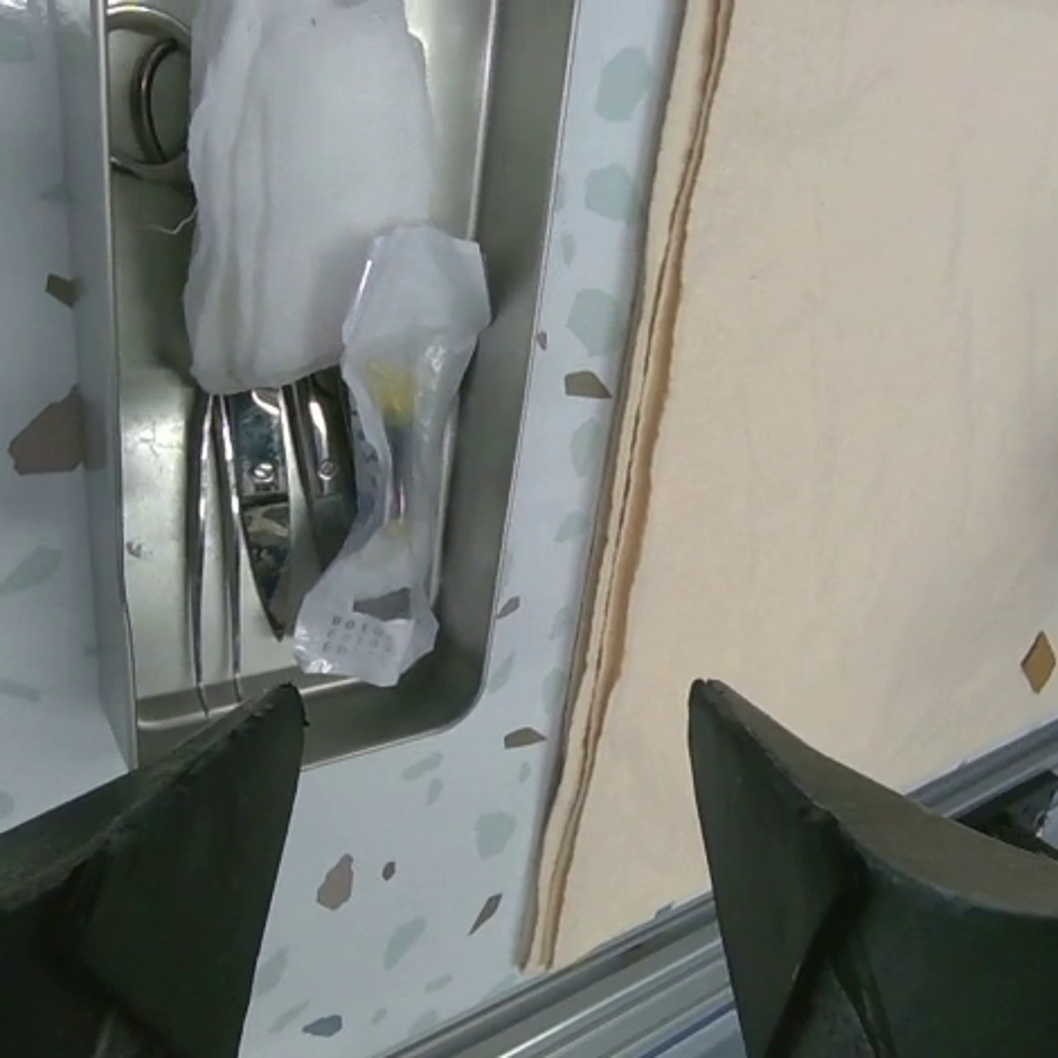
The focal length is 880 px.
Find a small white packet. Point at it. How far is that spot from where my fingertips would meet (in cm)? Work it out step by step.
Where the fingertips would meet: pixel (497, 692), depth ≈ 14.8 cm
Small white packet: pixel (386, 451), depth ≈ 19.3 cm
Ahead = object depth − fingertip depth = 19.3 − 14.8 = 4.5 cm
Right of the fingertips ≈ -2.7 cm
Down from the fingertips ≈ -4.5 cm
Total distance = √(ahead² + right² + down²) = √(4.5² + (-2.7)² + (-4.5)²) = 6.9 cm
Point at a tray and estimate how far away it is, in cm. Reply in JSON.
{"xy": [527, 338], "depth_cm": 19.7}
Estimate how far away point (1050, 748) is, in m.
0.655
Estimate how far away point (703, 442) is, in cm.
27.8
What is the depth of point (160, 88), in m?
0.159
